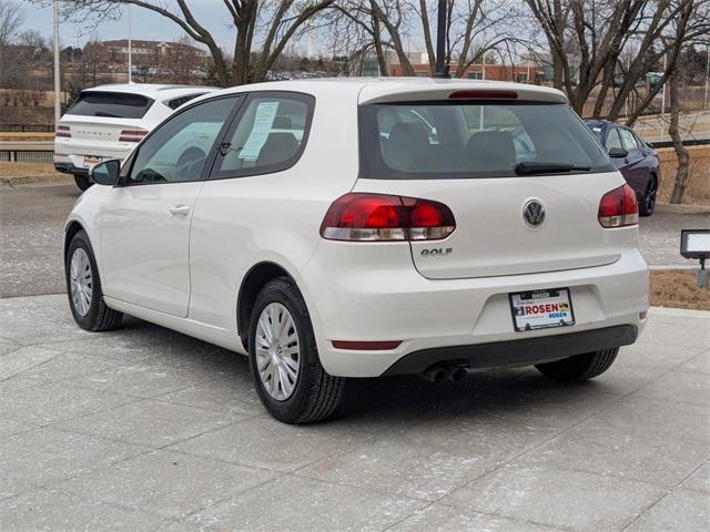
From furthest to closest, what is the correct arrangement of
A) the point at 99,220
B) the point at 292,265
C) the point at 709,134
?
1. the point at 709,134
2. the point at 99,220
3. the point at 292,265

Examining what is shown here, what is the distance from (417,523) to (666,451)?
1.56 metres

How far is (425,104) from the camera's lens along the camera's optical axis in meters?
5.54

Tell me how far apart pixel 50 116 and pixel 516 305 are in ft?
212

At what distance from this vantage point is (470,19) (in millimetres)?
25734

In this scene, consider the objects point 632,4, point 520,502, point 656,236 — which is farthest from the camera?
point 632,4

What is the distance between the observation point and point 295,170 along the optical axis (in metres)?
5.64

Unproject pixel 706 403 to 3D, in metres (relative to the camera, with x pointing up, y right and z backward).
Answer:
(-0.76, 1.93, -6.12)

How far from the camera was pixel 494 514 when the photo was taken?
432 centimetres

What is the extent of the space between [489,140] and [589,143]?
68 cm

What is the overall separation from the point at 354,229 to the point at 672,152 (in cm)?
3897

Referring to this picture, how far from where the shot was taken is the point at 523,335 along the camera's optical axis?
5.37 meters

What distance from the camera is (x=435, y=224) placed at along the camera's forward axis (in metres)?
5.18

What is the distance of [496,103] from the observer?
5.75 metres

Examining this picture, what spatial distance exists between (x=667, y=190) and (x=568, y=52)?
9.39 metres

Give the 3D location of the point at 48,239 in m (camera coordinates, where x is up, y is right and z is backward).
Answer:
(0.31, -3.63, -13.21)

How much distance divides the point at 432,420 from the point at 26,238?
8793mm

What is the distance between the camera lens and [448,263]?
521 cm

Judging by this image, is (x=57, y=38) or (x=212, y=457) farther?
(x=57, y=38)

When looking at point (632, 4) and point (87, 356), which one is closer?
point (87, 356)

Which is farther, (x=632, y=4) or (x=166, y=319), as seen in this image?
(x=632, y=4)

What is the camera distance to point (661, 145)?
50.5m

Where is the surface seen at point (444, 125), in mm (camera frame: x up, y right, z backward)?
(691, 440, -5492)
